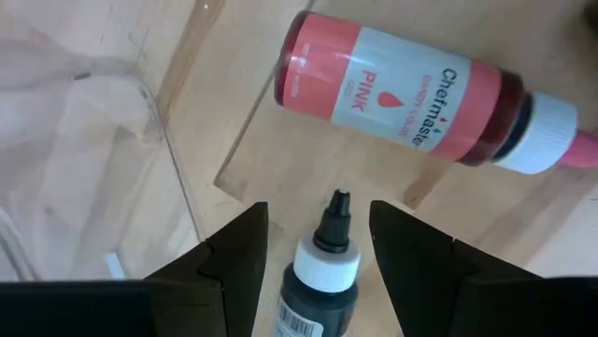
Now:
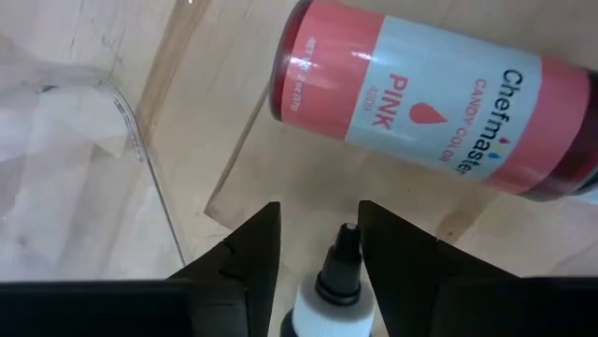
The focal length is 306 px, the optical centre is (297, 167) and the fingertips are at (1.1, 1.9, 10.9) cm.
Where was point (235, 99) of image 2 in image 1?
[242, 89]
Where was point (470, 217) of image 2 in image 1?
[428, 184]
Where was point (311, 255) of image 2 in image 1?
[308, 214]
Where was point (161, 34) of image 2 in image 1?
[180, 33]
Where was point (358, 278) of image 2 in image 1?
[347, 232]
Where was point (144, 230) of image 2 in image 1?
[161, 200]
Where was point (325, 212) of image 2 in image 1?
[316, 179]
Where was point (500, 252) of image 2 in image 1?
[450, 210]
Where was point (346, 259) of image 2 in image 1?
[338, 216]
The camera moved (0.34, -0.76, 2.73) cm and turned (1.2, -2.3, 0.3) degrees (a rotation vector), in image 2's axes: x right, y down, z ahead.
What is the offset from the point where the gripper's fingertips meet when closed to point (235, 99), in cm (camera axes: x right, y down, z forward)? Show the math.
Match in image 1: (242, 89)
Lens distortion: small
Without the rotation = (242, 89) rotated by (-1.2, 2.3, -0.3) degrees = (254, 97)
Parallax in x = 254 − 235 = 19 px
Pixels from centre = 254 − 297 = -43 px
Depth = (focal length × move right − pixels from centre × move ahead) ÷ parallax = (306 × 0.34 − (-43) × 2.73) ÷ 19 = (104.04 − (-117.39)) ÷ 19 = 221.43 ÷ 19 = 11.7 cm
Right of the camera = (x − centre x) × depth ÷ focal length = (235 − 297) × 11.7 ÷ 306 = -2.4 cm
Down from the camera = (y − centre y) × depth ÷ focal length = (99 − 167) × 11.7 ÷ 306 = -2.6 cm
Offset = (right, down, depth) − fingertips = (-2.4, -2.6, 11.7) − (1.1, 1.9, 10.9) = (-3.5, -4.5, 0.8) cm
If I closed now, would that point be between the fingertips? no
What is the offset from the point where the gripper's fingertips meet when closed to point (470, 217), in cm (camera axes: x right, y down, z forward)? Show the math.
Match in image 1: (428, 184)
Lens distortion: small
Without the rotation = (428, 184) rotated by (-1.2, 2.3, -0.3) degrees = (443, 190)
Parallax in x = 443 − 470 = -27 px
Pixels from centre = 443 − 297 = 146 px
Depth = (focal length × move right − pixels from centre × move ahead) ÷ parallax = (306 × 0.34 − 146 × 2.73) ÷ (-27) = (104.04 − 398.58) ÷ (-27) = -294.54 ÷ (-27) = 10.9 cm
Right of the camera = (x − centre x) × depth ÷ focal length = (470 − 297) × 10.9 ÷ 306 = 6.2 cm
Down from the camera = (y − centre y) × depth ÷ focal length = (217 − 167) × 10.9 ÷ 306 = 1.8 cm
Offset = (right, down, depth) − fingertips = (6.2, 1.8, 10.9) − (1.1, 1.9, 10.9) = (5.1, -0.1, 0.0) cm
If I closed now, would that point be between the fingertips? no
